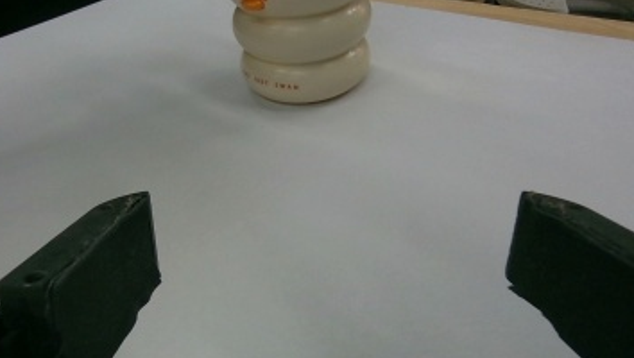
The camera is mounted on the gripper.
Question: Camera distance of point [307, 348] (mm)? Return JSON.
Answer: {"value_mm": 160}

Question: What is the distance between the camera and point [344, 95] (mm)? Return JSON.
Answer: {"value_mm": 305}

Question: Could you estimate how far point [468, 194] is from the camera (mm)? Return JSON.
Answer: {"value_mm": 219}

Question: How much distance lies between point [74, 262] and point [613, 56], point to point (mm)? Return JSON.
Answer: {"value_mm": 394}

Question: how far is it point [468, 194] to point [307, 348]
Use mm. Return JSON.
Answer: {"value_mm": 122}

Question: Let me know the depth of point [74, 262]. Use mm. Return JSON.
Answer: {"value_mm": 60}

